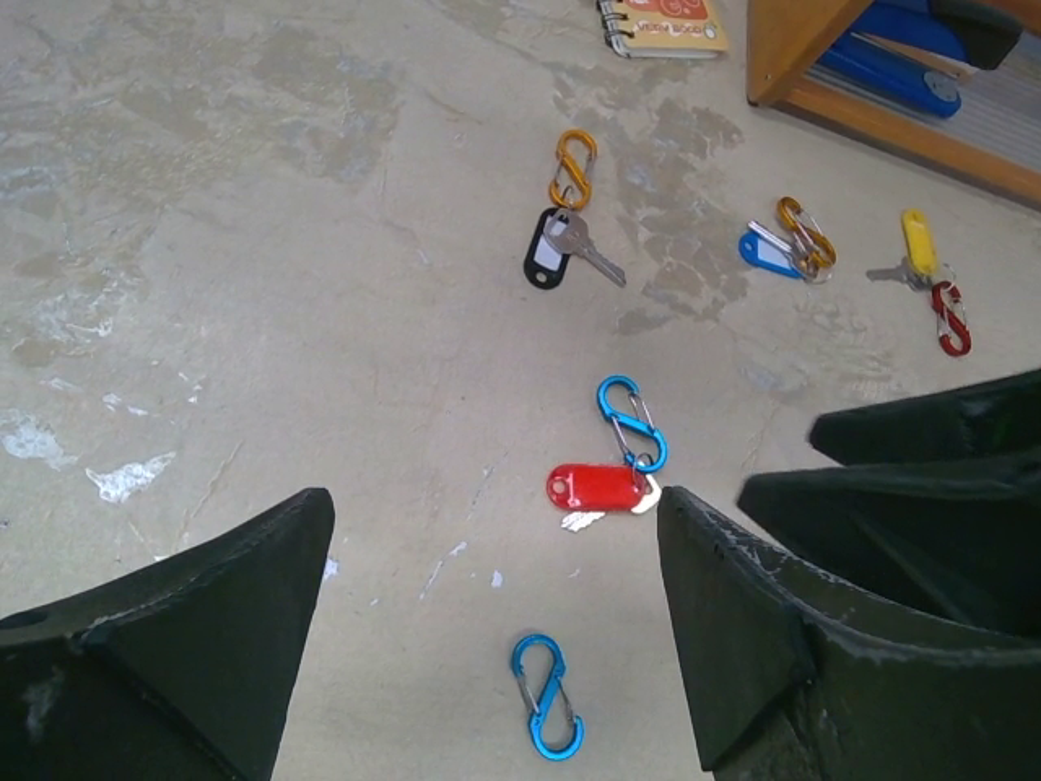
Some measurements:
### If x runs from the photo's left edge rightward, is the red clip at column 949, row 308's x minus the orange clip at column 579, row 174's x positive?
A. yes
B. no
A. yes

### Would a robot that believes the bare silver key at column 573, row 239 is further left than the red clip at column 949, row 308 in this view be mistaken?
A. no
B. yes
A. no

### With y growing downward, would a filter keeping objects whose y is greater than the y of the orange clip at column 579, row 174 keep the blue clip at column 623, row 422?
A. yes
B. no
A. yes

